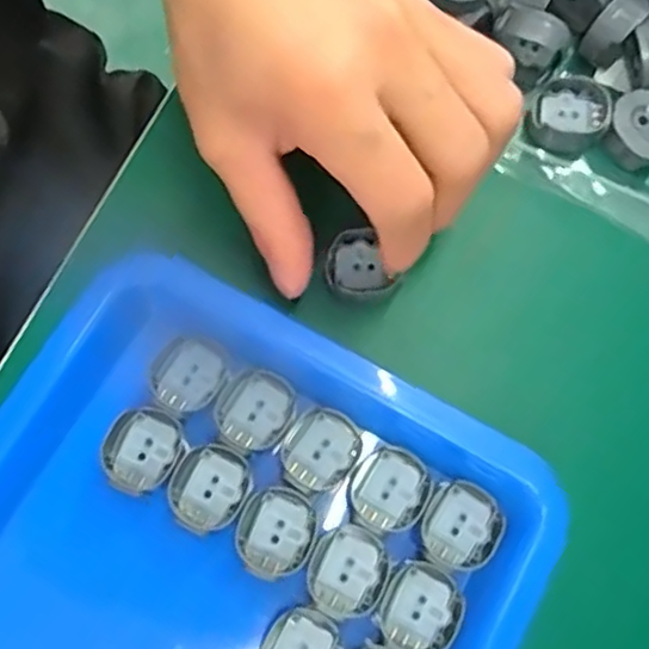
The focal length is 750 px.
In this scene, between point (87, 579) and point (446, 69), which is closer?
point (446, 69)

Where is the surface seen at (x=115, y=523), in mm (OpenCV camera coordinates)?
(-71, 67, 251)

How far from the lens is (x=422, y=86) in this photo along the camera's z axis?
0.716ft

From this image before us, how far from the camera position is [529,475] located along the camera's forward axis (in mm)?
239

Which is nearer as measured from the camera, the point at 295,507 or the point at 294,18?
the point at 294,18

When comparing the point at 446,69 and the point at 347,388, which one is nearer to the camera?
the point at 446,69

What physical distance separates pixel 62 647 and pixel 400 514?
0.118 m

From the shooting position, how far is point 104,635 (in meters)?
0.243

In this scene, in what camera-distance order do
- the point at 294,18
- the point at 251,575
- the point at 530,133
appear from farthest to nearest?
the point at 530,133 → the point at 251,575 → the point at 294,18

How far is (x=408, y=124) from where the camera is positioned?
22.0 cm

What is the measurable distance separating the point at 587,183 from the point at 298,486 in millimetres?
160

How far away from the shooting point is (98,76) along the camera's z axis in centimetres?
43.2

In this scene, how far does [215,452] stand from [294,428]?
2.8cm

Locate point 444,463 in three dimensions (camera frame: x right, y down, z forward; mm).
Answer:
(40, 47, 251)

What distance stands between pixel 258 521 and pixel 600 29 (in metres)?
0.228

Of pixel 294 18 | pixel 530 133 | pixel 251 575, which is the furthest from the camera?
pixel 530 133

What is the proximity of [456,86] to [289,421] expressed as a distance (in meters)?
0.120

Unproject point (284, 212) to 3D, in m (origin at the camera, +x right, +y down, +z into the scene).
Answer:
(-0.013, -0.036, 0.244)

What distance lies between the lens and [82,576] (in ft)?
0.808

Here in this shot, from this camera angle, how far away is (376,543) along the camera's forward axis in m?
0.245

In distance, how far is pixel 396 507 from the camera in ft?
0.818

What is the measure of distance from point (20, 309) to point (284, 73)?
240mm

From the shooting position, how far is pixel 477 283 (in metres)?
0.318
